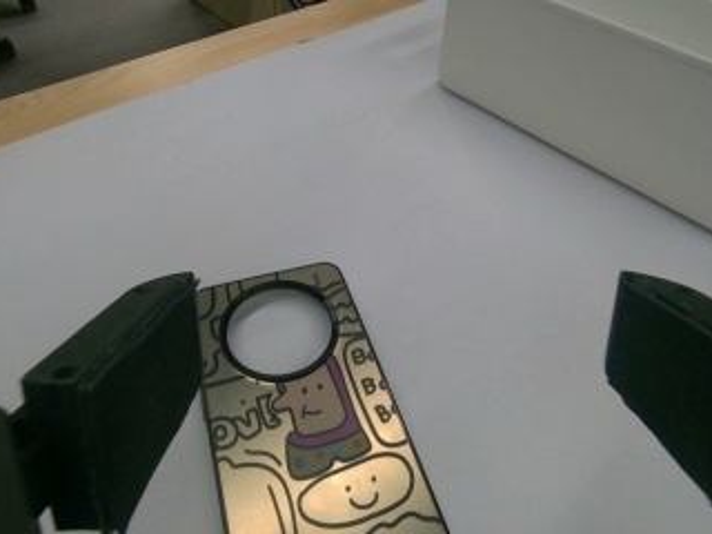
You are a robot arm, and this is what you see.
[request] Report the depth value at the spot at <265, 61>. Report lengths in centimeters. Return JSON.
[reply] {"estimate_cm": 41.4}
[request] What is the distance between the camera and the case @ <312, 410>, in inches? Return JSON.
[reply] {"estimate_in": 8.1}
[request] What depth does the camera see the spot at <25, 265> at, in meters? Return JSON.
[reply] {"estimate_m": 0.258}
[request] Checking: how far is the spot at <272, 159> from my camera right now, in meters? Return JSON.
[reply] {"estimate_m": 0.329}
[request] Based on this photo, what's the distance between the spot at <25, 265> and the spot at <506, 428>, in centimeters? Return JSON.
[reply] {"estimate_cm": 26.0}
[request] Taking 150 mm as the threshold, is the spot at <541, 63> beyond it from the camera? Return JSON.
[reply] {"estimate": true}
